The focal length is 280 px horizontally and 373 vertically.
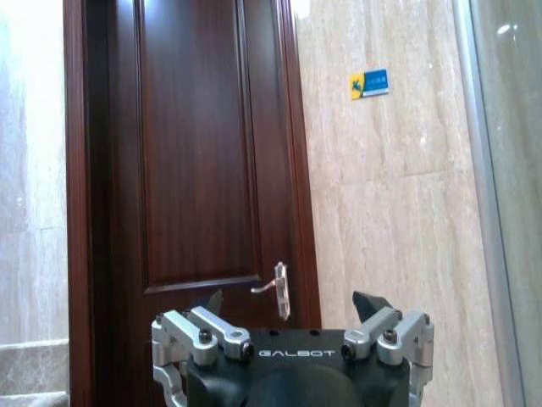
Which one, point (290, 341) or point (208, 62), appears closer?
point (290, 341)

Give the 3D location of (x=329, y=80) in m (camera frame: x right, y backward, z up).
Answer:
(0.186, -0.886, 0.299)

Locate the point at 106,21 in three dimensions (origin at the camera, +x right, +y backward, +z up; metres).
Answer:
(-0.647, -1.085, 0.540)

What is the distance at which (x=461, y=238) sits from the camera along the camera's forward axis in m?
0.793

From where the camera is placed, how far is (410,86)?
85.6 cm

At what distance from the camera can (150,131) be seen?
3.404ft

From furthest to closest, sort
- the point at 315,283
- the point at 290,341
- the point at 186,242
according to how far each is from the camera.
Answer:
1. the point at 186,242
2. the point at 315,283
3. the point at 290,341

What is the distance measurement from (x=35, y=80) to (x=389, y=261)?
129.1cm

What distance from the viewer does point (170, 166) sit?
1017 mm

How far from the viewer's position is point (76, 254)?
89.9 cm

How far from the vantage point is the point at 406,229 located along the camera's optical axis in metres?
0.812

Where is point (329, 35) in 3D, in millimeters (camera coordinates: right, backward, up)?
(191, -899, 416)

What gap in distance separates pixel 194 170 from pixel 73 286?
18.83 inches

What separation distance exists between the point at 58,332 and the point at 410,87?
4.154ft

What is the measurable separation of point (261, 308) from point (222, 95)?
589mm

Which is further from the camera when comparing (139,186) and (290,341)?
(139,186)

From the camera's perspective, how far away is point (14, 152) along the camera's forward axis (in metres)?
0.970

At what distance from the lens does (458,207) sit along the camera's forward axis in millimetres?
803

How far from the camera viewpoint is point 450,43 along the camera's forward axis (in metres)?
0.855

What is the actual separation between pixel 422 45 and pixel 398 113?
0.183 m

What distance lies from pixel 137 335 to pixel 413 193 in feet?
3.206

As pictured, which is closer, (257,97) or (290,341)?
(290,341)

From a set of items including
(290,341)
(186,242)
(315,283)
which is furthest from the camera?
(186,242)
